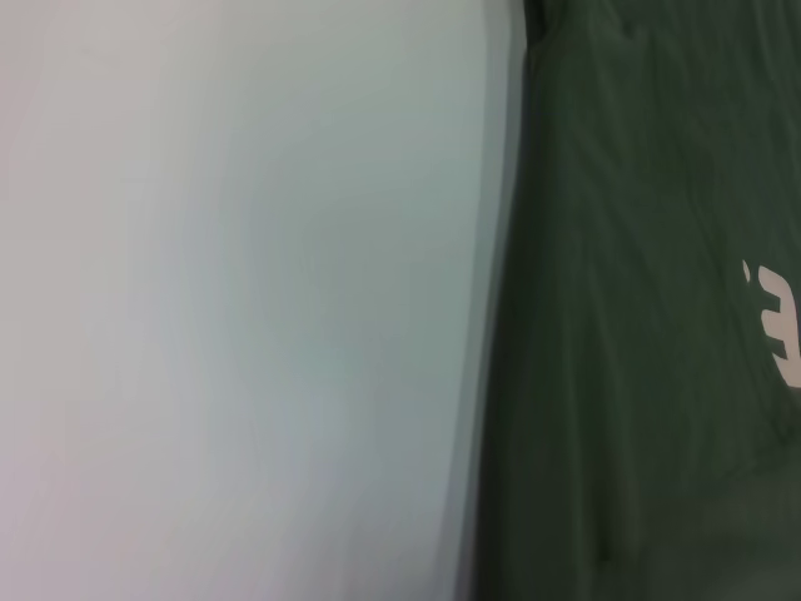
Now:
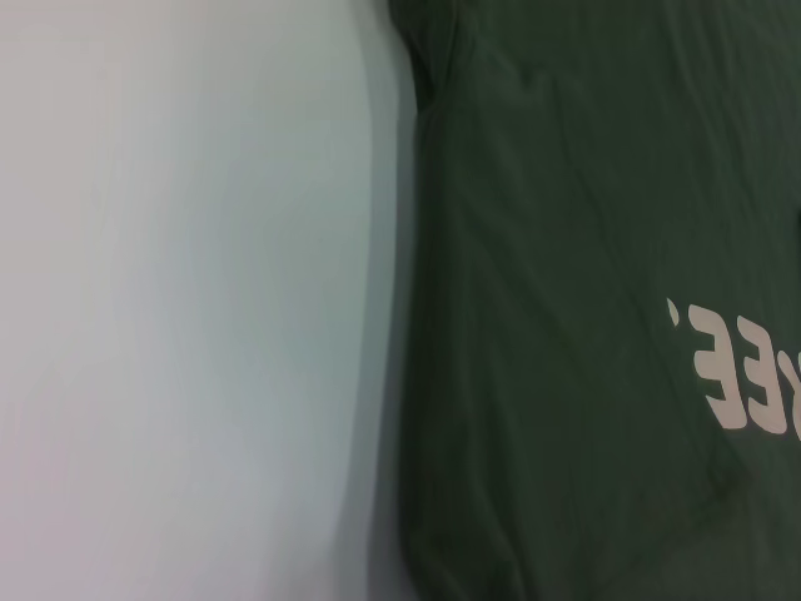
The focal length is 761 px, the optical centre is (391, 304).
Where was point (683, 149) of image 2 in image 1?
[762, 119]
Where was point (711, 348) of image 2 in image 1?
[777, 309]
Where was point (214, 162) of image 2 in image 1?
[358, 65]
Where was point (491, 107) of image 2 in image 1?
[597, 49]
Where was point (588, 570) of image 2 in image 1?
[664, 489]
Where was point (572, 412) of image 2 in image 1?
[656, 344]
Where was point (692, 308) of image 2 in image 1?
[762, 270]
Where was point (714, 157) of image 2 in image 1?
[788, 131]
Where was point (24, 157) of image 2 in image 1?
[205, 35]
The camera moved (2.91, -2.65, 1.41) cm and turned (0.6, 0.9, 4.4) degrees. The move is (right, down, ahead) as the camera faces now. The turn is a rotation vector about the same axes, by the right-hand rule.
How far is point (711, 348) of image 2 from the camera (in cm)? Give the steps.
Match in image 1: (777, 309)
Lens distortion: small
Without the rotation = (777, 309) rotated by (-0.6, -0.9, -4.4) degrees = (762, 288)
Parallax in y = 288 - 348 = -60 px
Pixels from centre = 288 - 304 = -16 px
Depth = (focal length · move down - pixels from centre · move ahead) / parallax = (761 · (-2.65) - (-16) · 1.41) / (-60) = (-2016.65 - (-22.56)) / (-60) = -1994.09 / (-60) = 33.2 cm
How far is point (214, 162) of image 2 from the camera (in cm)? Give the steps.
Match in image 1: (358, 65)
Lens distortion: small
Without the rotation = (358, 65) rotated by (-0.6, -0.9, -4.4) degrees = (328, 77)
Parallax in x = 328 - 214 = 114 px
Pixels from centre = 328 - 391 = -63 px
Depth = (focal length · move right - pixels from centre · move ahead) / parallax = (761 · 2.91 - (-63) · 1.41) / 114 = (2214.51 - (-88.83)) / 114 = 2303.34 / 114 = 20.2 cm
